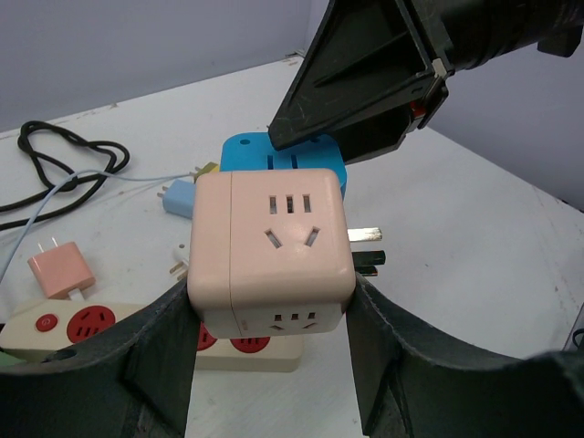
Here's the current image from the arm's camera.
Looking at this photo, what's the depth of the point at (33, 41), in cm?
around 49 cm

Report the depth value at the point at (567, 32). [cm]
around 21 cm

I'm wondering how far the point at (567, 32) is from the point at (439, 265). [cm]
around 29 cm

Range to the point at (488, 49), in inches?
around 8 in

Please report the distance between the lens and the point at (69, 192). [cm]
around 44 cm

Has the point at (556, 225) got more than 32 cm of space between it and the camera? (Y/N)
Y

